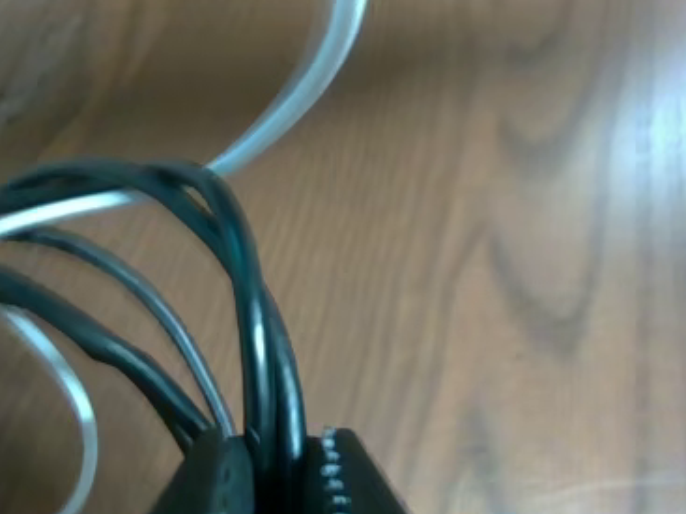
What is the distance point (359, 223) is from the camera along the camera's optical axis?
0.868 ft

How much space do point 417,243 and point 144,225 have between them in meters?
0.115

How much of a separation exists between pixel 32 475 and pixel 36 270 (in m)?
0.078

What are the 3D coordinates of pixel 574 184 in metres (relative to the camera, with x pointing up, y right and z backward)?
(0.035, 0.110, -0.302)

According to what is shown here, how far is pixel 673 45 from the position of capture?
38.3cm

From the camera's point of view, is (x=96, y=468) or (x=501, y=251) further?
(x=501, y=251)

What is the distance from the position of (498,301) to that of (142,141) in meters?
0.169

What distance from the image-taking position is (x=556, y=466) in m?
0.222

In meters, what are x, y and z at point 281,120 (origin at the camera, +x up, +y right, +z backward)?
(0.065, -0.030, -0.289)

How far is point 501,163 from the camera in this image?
301 millimetres

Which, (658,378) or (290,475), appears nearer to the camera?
(290,475)

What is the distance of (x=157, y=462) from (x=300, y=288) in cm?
8.4

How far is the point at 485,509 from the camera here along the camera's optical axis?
208 mm

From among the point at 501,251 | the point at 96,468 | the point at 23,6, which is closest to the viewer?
the point at 96,468

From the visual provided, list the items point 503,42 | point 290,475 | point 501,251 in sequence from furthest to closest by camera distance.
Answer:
point 503,42 > point 501,251 > point 290,475

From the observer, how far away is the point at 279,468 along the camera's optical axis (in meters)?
0.087

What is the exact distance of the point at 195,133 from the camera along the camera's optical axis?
0.901 feet

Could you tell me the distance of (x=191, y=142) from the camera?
271mm

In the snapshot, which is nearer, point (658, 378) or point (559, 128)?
point (658, 378)

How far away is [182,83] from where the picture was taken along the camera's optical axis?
291 mm

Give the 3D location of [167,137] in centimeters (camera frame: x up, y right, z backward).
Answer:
(5.5, -8.1, -27.1)

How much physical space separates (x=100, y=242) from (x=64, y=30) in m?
0.134

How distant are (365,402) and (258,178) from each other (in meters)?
0.109
